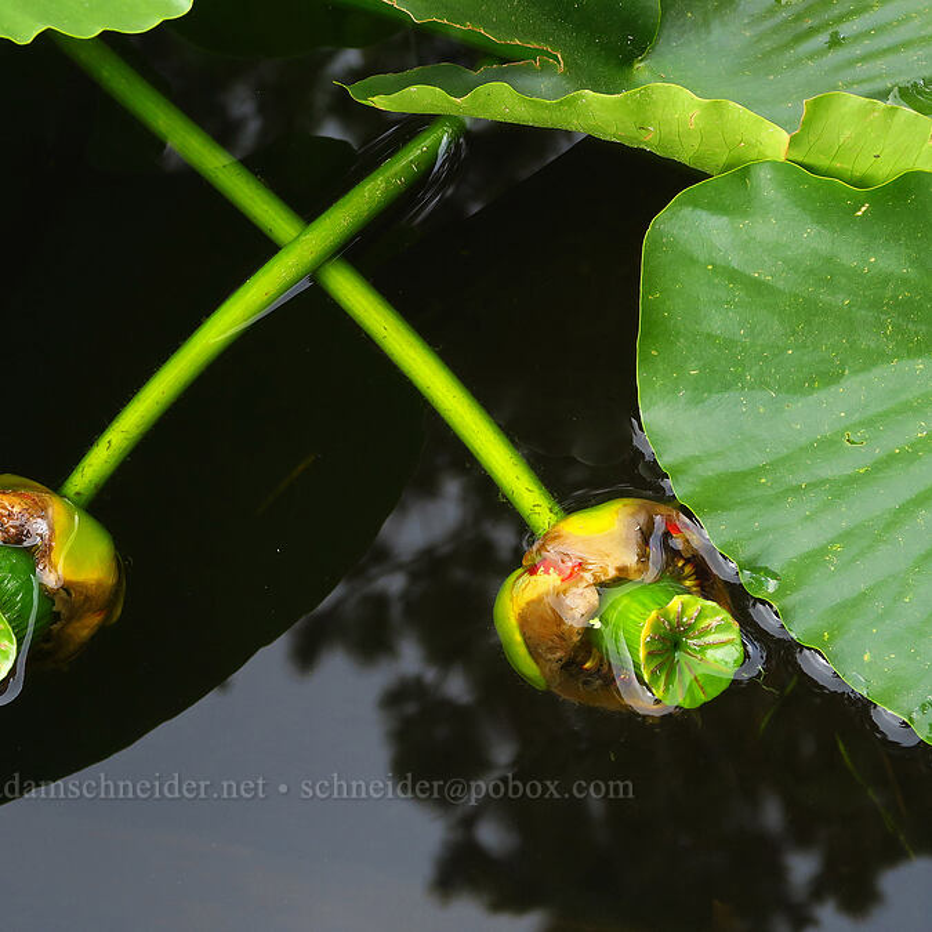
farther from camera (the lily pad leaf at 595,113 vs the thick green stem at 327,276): the thick green stem
